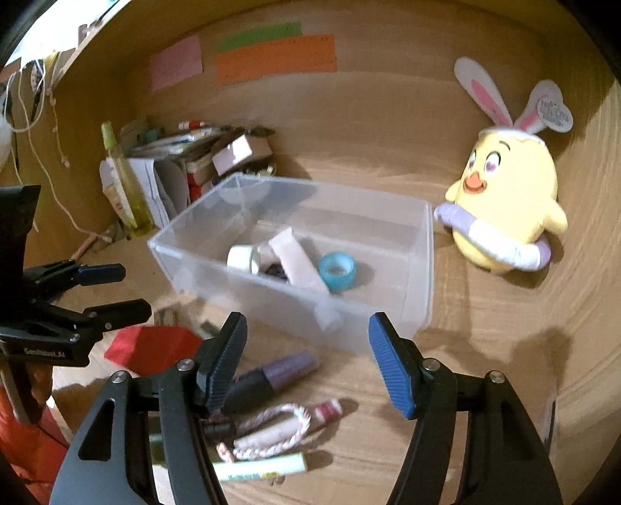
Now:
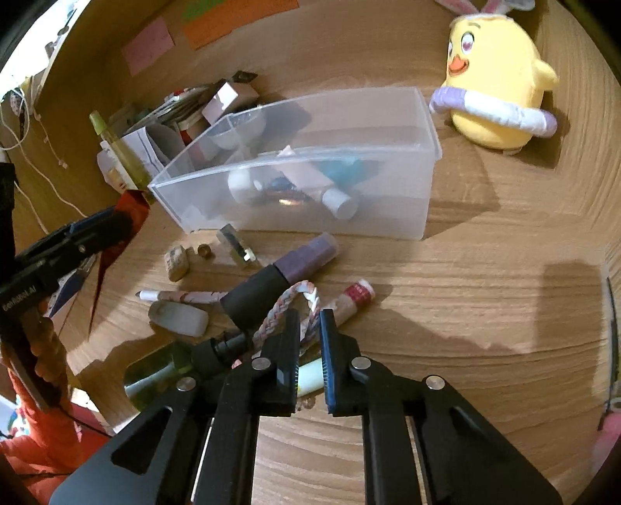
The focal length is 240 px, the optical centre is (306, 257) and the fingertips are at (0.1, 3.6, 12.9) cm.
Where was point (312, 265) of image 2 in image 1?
[294, 374]
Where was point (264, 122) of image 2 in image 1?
[269, 188]
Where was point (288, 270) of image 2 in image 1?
[274, 377]
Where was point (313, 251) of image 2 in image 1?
[297, 365]
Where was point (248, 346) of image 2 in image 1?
[231, 434]
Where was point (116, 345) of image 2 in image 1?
[98, 378]
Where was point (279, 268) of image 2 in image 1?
[265, 374]
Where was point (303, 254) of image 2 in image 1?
[288, 365]
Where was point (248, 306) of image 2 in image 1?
[235, 402]
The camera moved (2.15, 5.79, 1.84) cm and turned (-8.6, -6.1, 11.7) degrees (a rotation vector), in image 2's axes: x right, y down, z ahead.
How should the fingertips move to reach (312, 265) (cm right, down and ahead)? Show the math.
In image 1: (294, 374)
Lens distortion: too large to triangulate
Depth by eye: about 16.2 cm
Right of the camera = (x - centre x) * depth / focal length = (312 - 306) * 16.2 / 240 = 0.4 cm
Down from the camera = (y - centre y) * depth / focal length = (265 - 257) * 16.2 / 240 = 0.5 cm
From the fingertips = (right, down, depth) - fingertips = (0.4, 0.5, 16.2) - (0.1, 3.6, 12.9) = (0.3, -3.1, 3.3) cm
Would closing now pinch that exact spot? no
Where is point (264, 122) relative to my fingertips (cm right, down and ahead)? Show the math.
In image 1: (269, 188)
Lens distortion: too large to triangulate
Depth by eye: about 28.0 cm
Right of the camera: about -5.5 cm
Down from the camera: about -17.9 cm
From the fingertips = (right, down, depth) - fingertips = (-5.5, -17.9, 28.0) - (0.1, 3.6, 12.9) = (-5.6, -21.5, 15.1) cm
Would closing now pinch that exact spot? no
